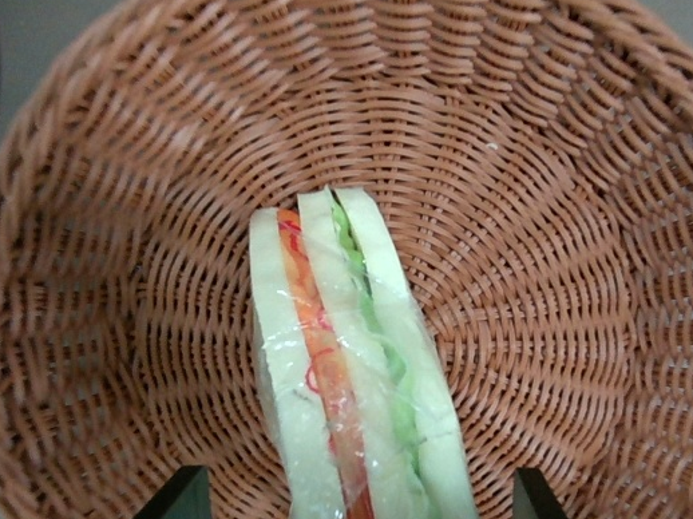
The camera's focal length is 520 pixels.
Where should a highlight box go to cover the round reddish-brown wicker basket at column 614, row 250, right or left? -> right
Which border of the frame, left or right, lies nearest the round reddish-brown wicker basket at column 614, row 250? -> right
